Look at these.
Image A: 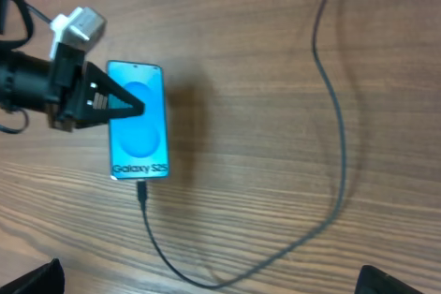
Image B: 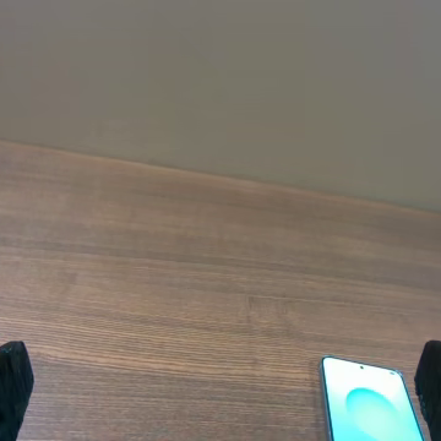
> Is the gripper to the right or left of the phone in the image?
left
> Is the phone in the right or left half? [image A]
left
